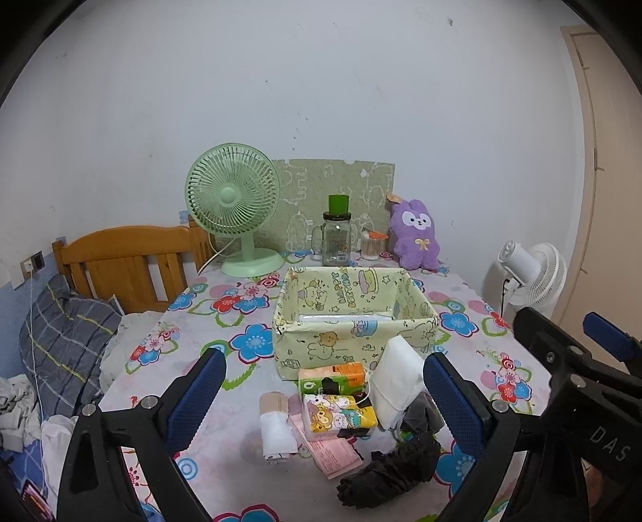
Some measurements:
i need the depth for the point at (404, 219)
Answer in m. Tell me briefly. I'd estimate 0.649 metres.
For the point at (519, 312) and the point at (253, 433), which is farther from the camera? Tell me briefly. I'd go with the point at (253, 433).
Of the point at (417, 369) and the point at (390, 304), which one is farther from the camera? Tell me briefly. That's the point at (390, 304).
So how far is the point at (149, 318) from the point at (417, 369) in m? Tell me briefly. I get 0.657 metres.
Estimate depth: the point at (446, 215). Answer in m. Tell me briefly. The depth is 0.728 metres.
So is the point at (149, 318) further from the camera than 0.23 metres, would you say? yep
